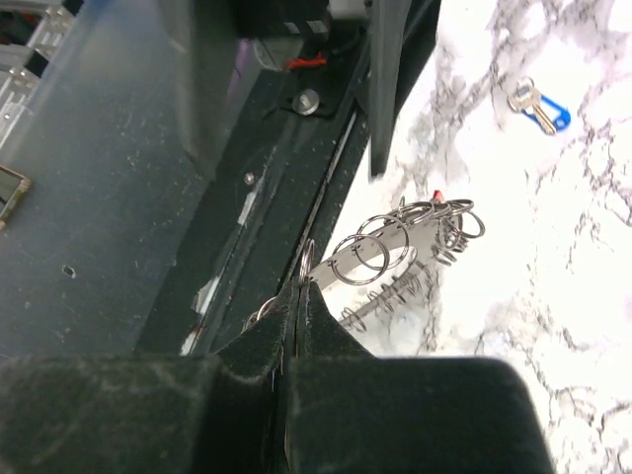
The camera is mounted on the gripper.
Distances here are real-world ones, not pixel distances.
Euclidean distance the spot at (20, 300) to the spot at (49, 238) = 8.0 cm
deeper object, the spot at (376, 134) vs the spot at (131, 22) = The spot at (131, 22)
the spot at (20, 300) distance from lens = 45.8 cm
depth reading for the spot at (465, 343) = 29.9 cm
measured depth of the spot at (49, 238) = 47.5 cm
measured distance the spot at (465, 343) to the spot at (376, 134) = 23.5 cm
